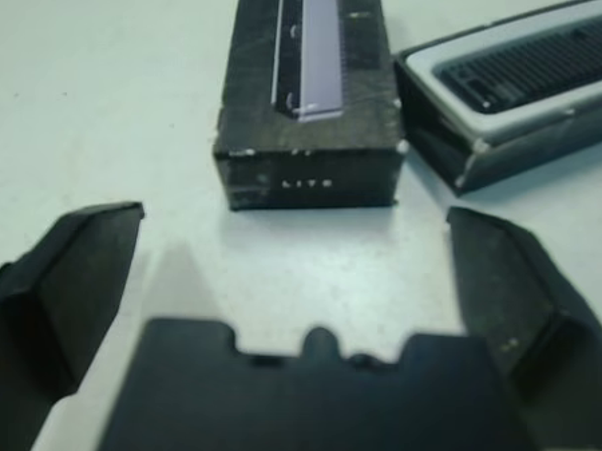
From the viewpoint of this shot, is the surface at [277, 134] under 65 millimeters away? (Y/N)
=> N
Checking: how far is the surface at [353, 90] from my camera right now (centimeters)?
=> Approximately 11.8 centimeters
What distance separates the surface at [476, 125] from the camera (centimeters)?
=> Approximately 11.2 centimeters
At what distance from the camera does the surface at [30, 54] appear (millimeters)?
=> Approximately 178 millimeters
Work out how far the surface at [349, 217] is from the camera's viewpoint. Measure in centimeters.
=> Approximately 12.2 centimeters
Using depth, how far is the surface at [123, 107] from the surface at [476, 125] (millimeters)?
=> Approximately 126 millimeters
